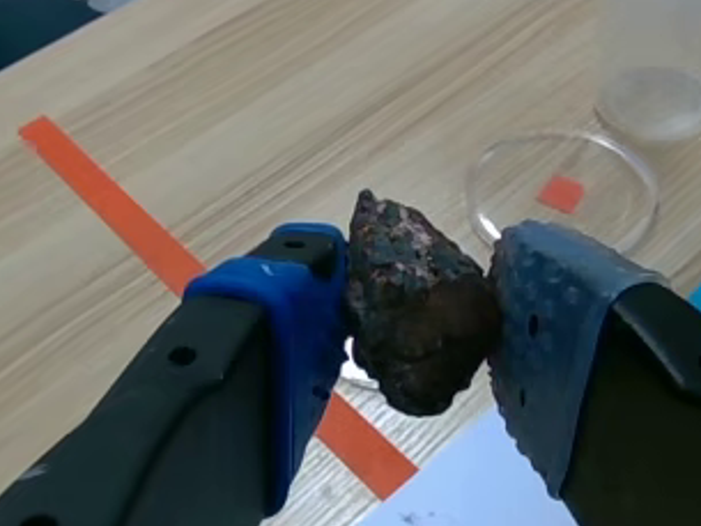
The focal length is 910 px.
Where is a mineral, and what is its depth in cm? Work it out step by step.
Location: (417, 308)
Edge pixels: (348, 303), (497, 303)
Size in the image = 497 - 348 = 149 px
Physical size ≈ 2.3 cm
Depth = focal length · physical size / size in the image = 910 · 2.3 / 149 = 14.0 cm
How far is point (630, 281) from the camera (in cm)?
11.3
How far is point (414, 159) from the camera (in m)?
0.48
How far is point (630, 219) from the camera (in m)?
0.43
